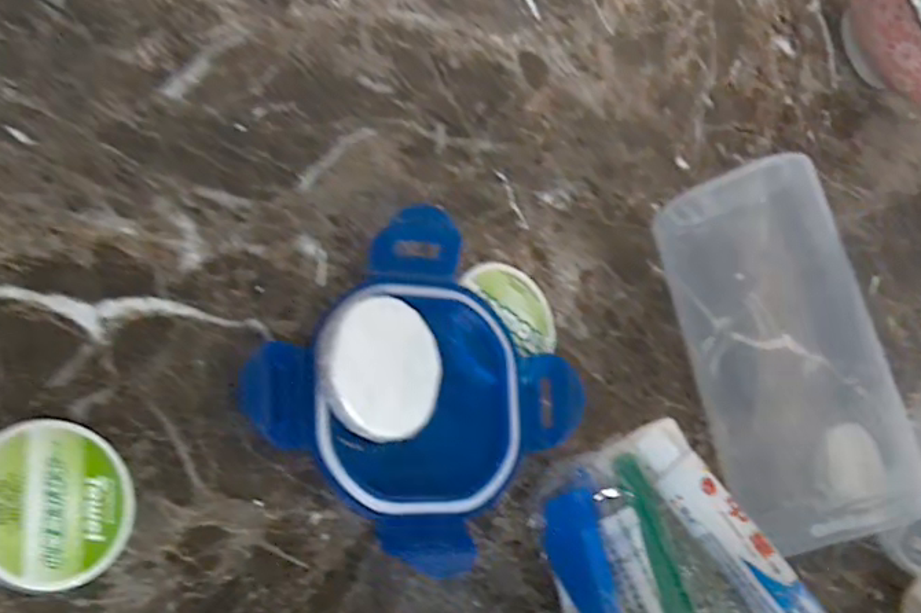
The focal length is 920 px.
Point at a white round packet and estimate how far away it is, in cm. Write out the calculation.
Position in the image: (381, 369)
Endpoints: (371, 441), (389, 296)
Size in pixels = sqrt((389 - 371)^2 + (441 - 296)^2) = 146 px
True size: about 4.7 cm
Distance = focal length * true size / size in pixels = 920 * 4.7 / 146 = 29.6 cm
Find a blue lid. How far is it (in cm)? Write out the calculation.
Position in the image: (414, 477)
Endpoints: (335, 307), (508, 486)
Size in pixels = sqrt((508 - 335)^2 + (486 - 307)^2) = 249 px
True size: about 8.6 cm
Distance = focal length * true size / size in pixels = 920 * 8.6 / 249 = 31.8 cm
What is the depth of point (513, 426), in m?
0.334
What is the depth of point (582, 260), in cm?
39.1
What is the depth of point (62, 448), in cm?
26.5
